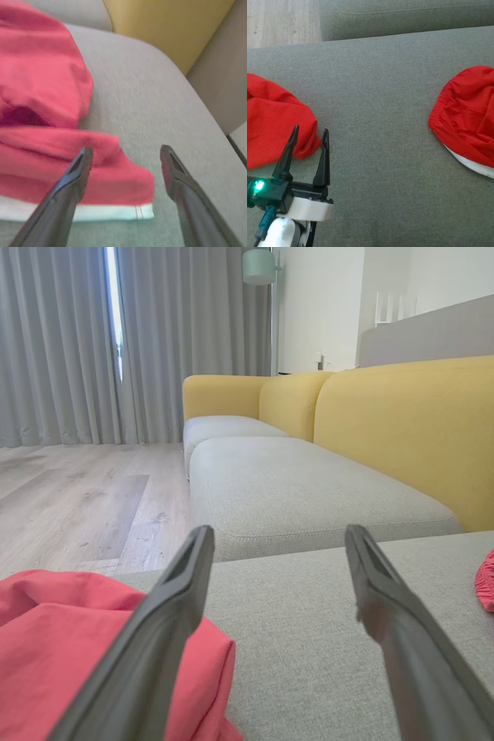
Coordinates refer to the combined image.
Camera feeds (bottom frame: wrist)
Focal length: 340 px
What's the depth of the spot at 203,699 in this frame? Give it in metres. About 0.16m.
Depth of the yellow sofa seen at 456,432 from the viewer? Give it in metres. About 0.75m.
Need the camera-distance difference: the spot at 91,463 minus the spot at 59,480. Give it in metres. About 0.45m.
